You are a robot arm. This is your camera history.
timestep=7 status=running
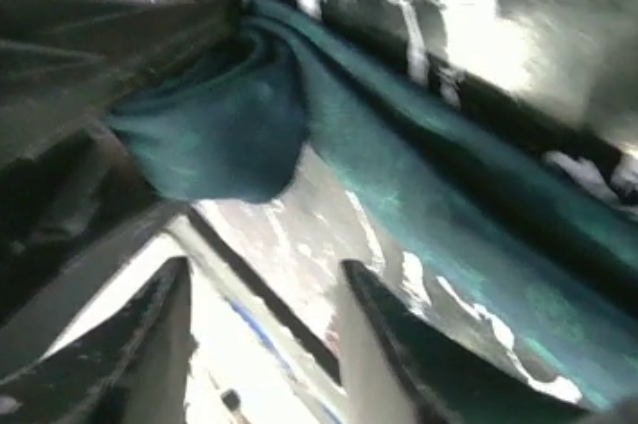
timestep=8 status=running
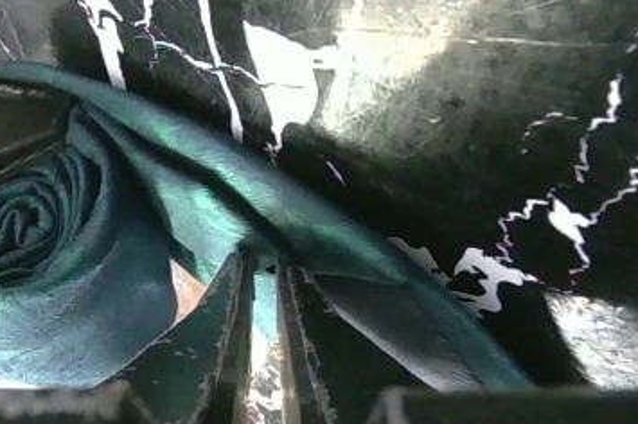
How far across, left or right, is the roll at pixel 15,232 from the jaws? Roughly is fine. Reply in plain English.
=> The lateral move that lines the hand up with the roll at pixel 15,232 is 2 in to the left.
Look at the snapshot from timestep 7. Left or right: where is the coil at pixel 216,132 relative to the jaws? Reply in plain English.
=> To grasp the coil at pixel 216,132, the jaws have to slide left.
